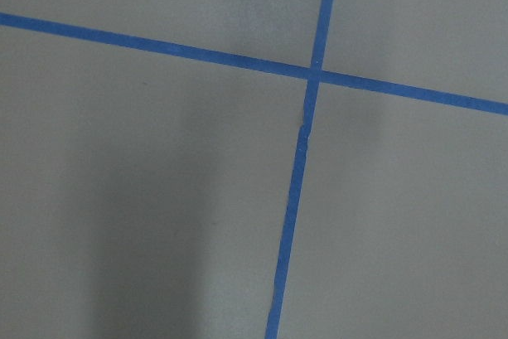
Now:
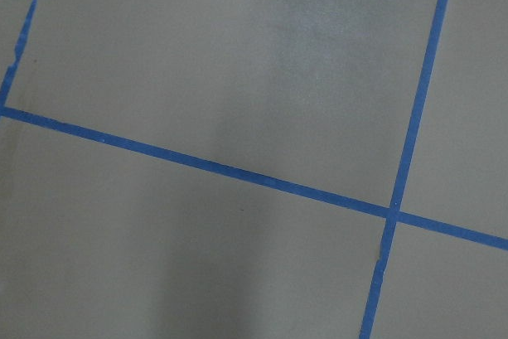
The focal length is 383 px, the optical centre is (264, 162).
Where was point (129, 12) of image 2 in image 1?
out of view
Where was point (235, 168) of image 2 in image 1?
[133, 36]
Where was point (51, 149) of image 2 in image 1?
out of view
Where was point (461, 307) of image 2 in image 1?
[391, 165]
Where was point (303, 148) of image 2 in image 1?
[209, 8]
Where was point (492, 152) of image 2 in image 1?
out of view
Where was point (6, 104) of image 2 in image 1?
out of view
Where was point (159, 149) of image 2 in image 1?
[39, 21]
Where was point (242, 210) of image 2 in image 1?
[145, 83]
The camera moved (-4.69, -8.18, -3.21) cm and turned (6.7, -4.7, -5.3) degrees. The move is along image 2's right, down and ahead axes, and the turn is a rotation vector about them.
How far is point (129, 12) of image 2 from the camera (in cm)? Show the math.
Match in image 1: out of view, so can't triangulate
Depth by eye ≈ 39.2 cm
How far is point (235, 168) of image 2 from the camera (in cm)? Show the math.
Match in image 1: (133, 36)
Lens distortion: small
With the camera's turn undone = (133, 36) rotated by (-6.7, 4.7, 5.3) degrees = (180, 77)
Disparity in y = 77 - 168 = -91 px
Pixels from centre = 77 - 162 = -85 px
Depth = (focal length × move down - pixels from centre × move ahead) / disparity = (383 × (-8.18) - (-85) × (-3.21)) / (-91) = (-3132.94 - 272.85) / (-91) = -3405.79 / (-91) = 37.4 cm
